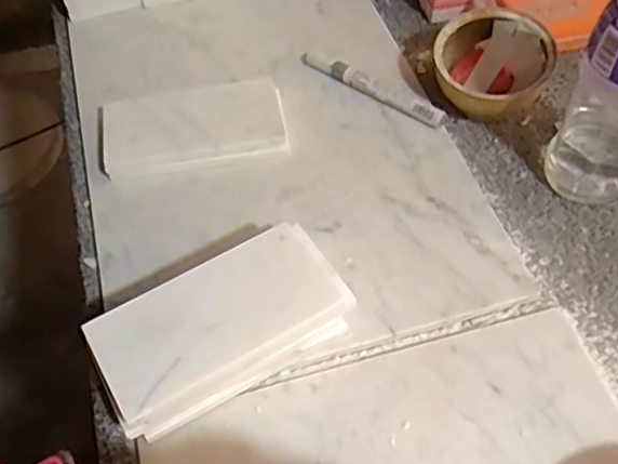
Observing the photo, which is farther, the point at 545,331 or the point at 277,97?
the point at 277,97

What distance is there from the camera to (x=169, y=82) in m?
0.605

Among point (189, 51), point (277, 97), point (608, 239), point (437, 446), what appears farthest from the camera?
point (189, 51)

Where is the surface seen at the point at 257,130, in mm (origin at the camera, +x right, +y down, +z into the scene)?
(-43, -85, 557)

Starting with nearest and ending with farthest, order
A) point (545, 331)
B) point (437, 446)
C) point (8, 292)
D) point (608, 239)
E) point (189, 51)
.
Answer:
point (437, 446), point (545, 331), point (608, 239), point (189, 51), point (8, 292)

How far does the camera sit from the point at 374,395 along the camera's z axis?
44.0 cm

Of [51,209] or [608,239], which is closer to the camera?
[608,239]

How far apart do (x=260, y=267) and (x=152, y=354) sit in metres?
0.087

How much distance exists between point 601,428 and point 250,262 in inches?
9.82

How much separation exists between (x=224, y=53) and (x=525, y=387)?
397 millimetres

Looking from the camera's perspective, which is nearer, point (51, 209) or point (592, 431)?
point (592, 431)

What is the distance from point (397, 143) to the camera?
569mm

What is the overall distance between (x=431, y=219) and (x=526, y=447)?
184 mm

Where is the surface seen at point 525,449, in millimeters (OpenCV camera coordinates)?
(137, 137, 419)

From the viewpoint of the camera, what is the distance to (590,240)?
523 millimetres

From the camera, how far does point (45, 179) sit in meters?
1.677

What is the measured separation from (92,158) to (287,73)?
0.196 metres

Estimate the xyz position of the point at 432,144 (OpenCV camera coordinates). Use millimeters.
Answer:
(105, -74, 566)

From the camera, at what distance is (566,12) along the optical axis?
63.3 cm

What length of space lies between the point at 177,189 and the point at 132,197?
0.121ft

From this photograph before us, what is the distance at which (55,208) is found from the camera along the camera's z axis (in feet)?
5.337

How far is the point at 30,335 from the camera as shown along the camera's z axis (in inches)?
57.21

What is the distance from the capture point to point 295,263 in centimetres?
44.0
